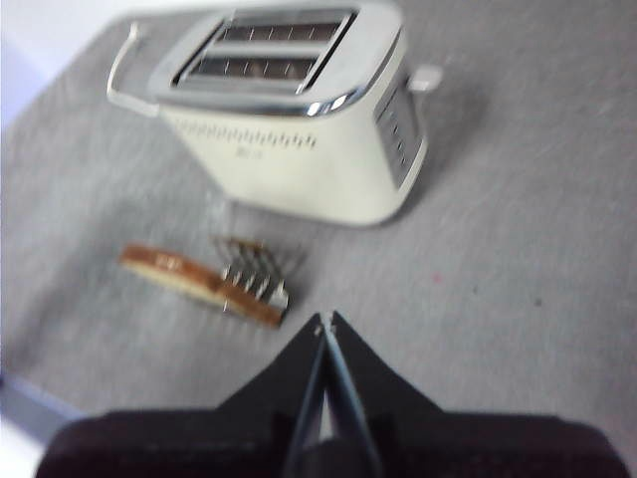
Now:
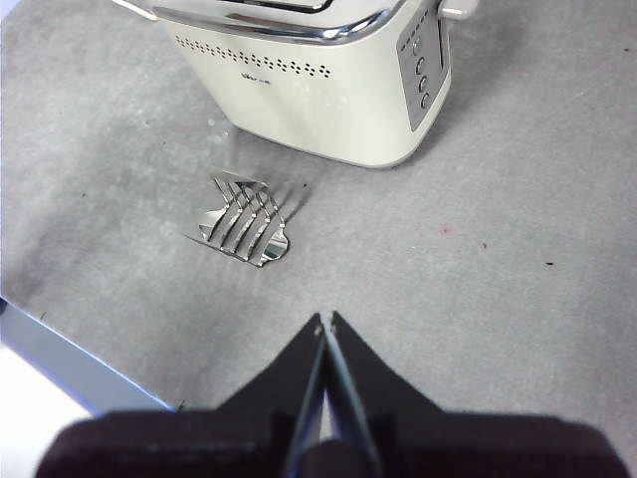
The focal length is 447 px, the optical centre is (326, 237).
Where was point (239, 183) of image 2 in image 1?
[238, 246]
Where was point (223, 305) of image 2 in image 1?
[225, 368]
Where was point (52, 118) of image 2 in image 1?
[56, 202]
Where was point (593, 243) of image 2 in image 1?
[576, 281]
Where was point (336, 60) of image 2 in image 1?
[320, 132]
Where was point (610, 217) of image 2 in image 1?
[588, 256]
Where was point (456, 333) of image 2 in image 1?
[456, 377]
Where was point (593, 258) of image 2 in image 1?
[578, 294]
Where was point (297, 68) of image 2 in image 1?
[286, 142]
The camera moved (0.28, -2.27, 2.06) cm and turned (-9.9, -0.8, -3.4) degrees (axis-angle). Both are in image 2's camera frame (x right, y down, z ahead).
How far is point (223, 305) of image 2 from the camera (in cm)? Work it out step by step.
Same point in image 1: (225, 368)
Lens distortion: small
Corrected for the turn = (225, 368) rotated by (9.9, 0.8, 3.4) degrees = (230, 281)
Disparity in y = 281 - 305 = -24 px
Pixels from centre = 281 - 237 = 44 px
Depth = (focal length * move down - pixels from centre * move ahead) / disparity = (447 * (-2.27) - 44 * 2.06) / (-24) = (-1014.69 - 90.64) / (-24) = -1105.33 / (-24) = 46.1 cm
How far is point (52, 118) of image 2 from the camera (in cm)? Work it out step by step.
Same point in image 1: (56, 202)
Lens distortion: small
Corrected for the turn = (56, 202) rotated by (9.9, 0.8, 3.4) degrees = (61, 107)
Disparity in y = 107 - 118 = -11 px
Pixels from centre = 107 - 237 = -130 px
Depth = (focal length * move down - pixels from centre * move ahead) / disparity = (447 * (-2.27) - (-130) * 2.06) / (-11) = (-1014.69 - (-267.8)) / (-11) = -746.89 / (-11) = 67.9 cm
